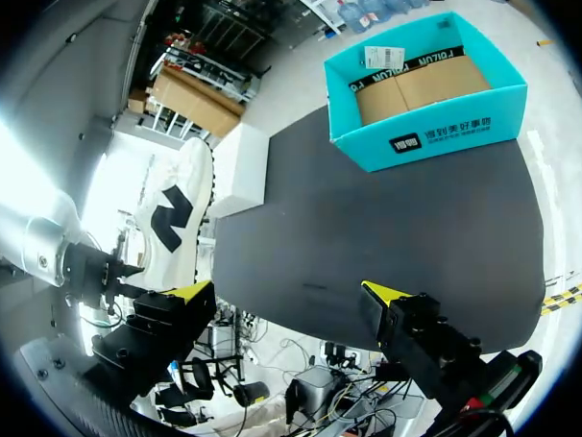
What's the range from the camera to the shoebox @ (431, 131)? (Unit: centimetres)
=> Depth: 26.4 centimetres.
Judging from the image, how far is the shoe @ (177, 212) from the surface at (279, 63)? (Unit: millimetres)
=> It's about 3592 millimetres.
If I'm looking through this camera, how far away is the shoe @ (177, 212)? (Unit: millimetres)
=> About 286 millimetres.
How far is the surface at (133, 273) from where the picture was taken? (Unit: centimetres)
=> I'd estimate 25.8 centimetres.
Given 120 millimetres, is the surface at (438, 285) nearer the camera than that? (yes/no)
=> no
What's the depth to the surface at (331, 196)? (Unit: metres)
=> That's 0.524 metres.
